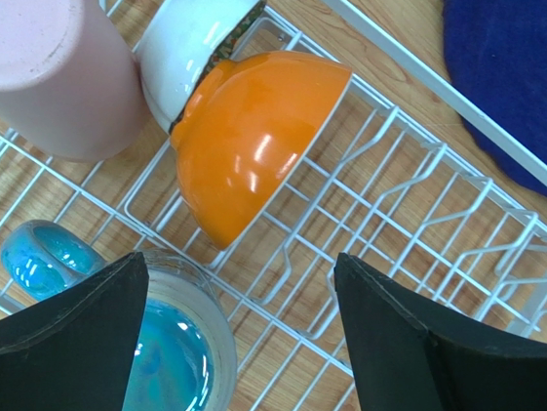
Horizontal move in the image needed to bring the orange bowl @ x=264, y=101 to the rack @ x=446, y=254: right.
In image terms, the vertical direction the rack @ x=446, y=254 must move to reach the orange bowl @ x=264, y=101 is up.
the orange bowl @ x=264, y=101 is the destination; in depth from the camera, the rack @ x=446, y=254 goes closer
